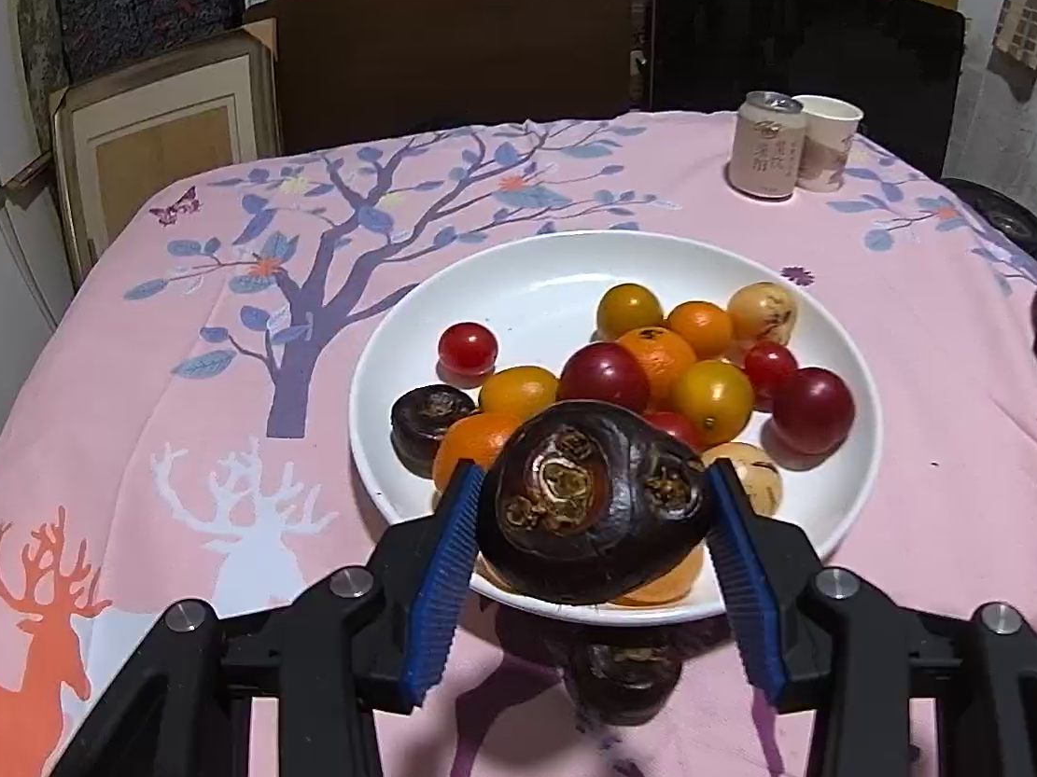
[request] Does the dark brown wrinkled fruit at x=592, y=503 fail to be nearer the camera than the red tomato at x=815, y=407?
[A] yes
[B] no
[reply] [B] no
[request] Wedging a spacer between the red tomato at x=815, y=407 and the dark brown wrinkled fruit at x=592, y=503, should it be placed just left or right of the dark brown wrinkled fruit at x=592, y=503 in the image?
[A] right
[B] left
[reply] [A] right
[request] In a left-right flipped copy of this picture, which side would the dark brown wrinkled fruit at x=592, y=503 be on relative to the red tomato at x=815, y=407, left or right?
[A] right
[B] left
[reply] [A] right
